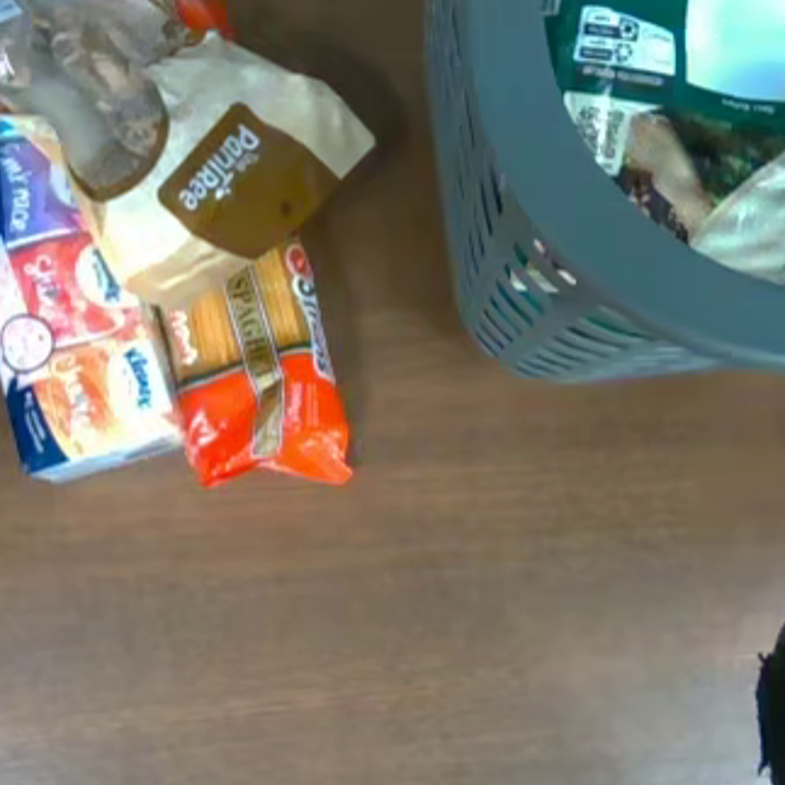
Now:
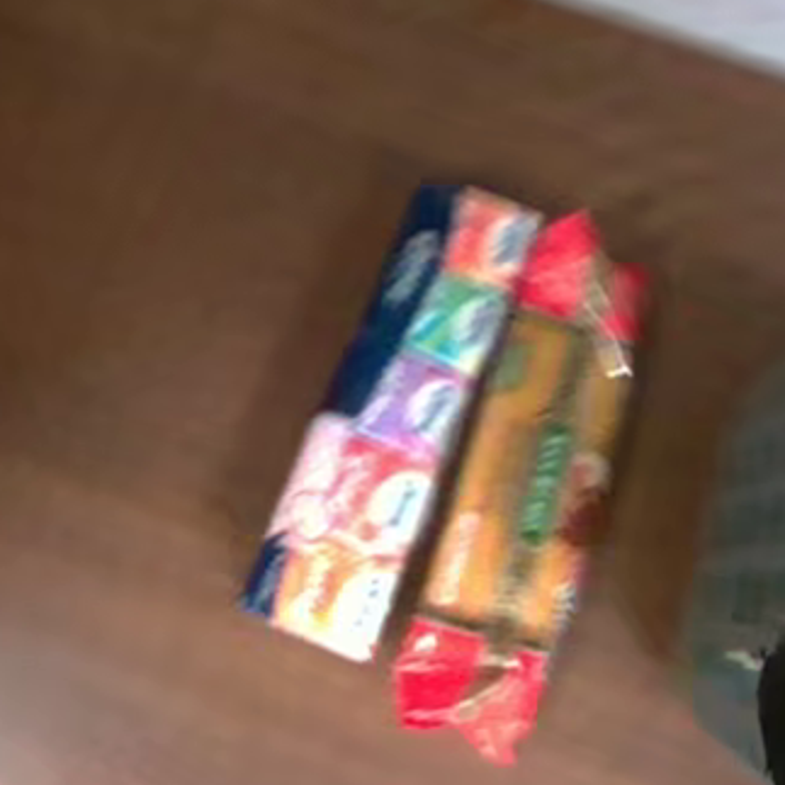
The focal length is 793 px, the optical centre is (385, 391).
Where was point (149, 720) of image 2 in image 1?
out of view
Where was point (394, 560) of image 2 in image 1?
[134, 324]
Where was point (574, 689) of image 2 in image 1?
[385, 396]
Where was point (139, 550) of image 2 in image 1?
out of view
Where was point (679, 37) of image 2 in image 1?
out of view
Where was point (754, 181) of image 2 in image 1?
out of view
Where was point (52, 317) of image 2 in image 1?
out of view
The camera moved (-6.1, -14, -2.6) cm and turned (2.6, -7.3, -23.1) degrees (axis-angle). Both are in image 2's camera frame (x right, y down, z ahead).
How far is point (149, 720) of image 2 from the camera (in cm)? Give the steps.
In image 1: out of view, so can't triangulate
Depth by eye ~ 44.9 cm
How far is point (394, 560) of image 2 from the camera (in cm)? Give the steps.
In image 1: (134, 324)
Lens distortion: small
With the camera's turn undone = (134, 324) rotated by (-2.6, 7.3, 23.1) degrees = (277, 290)
Shift in y = 290 - 560 = -270 px
Pixels from centre = 290 - 391 = -101 px
Depth = (focal length * move down - pixels from centre * move ahead) / shift = (793 * (-14) - (-101) * (-2.6)) / (-270) = (-11102 - 262.6) / (-270) = -11364.6 / (-270) = 42.1 cm
